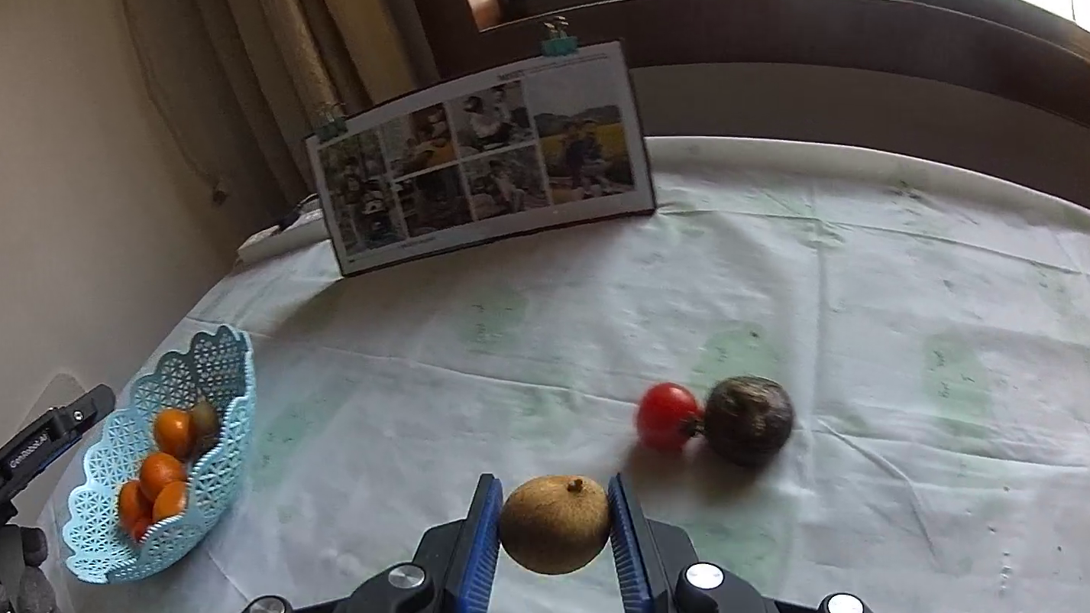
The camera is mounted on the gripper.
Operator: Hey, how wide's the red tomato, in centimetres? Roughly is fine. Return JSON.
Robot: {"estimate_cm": 3}
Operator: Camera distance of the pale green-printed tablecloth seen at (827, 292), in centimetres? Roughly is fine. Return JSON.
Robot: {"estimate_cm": 24}
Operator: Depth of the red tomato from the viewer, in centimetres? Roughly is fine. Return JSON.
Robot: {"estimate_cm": 19}
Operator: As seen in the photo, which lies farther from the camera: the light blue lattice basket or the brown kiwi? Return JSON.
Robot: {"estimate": "light blue lattice basket"}
